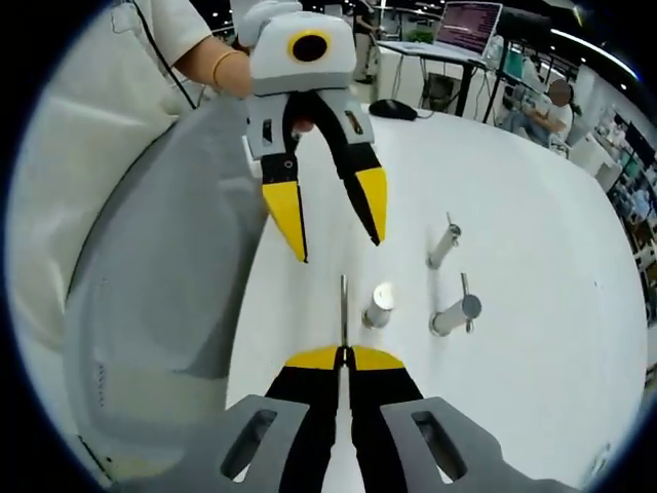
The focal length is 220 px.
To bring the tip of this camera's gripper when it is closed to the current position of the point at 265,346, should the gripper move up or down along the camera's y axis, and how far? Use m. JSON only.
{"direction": "down", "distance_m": 0.030}

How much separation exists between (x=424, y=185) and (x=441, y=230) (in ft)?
0.270

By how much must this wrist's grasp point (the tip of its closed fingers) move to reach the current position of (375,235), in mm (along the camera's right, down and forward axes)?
(18, -71, 5)

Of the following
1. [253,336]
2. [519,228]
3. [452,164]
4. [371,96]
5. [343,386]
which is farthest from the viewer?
[371,96]

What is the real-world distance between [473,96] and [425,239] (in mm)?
1997

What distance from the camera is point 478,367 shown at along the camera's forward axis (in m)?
0.161

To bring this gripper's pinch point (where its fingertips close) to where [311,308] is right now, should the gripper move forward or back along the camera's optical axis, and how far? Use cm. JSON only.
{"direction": "forward", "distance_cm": 8.0}

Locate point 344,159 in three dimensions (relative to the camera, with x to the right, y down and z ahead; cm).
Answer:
(0.3, -5.8, 13.0)

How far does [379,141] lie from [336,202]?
0.175 metres

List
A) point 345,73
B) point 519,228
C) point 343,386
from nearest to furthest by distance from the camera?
point 345,73
point 343,386
point 519,228

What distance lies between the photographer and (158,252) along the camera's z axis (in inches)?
6.61

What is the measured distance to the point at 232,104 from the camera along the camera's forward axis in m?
0.228

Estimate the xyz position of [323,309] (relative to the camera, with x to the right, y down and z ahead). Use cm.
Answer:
(-1.5, 5.6, 20.4)

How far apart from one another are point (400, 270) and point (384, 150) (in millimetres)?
223

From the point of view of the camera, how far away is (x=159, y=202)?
0.547ft

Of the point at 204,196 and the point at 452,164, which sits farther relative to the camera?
the point at 452,164

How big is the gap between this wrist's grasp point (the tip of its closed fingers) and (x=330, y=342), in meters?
0.066

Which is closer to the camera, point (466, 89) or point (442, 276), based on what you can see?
point (442, 276)

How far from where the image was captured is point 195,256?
213 mm

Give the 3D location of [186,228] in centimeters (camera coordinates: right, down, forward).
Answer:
(-17.2, -2.5, 20.0)

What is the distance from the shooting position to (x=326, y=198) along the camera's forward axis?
0.280 m

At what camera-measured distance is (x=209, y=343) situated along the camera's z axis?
23.2 centimetres

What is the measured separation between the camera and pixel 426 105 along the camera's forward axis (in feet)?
5.508

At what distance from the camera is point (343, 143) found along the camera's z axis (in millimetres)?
134

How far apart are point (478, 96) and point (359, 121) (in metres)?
2.050

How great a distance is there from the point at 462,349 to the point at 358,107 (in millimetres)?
234
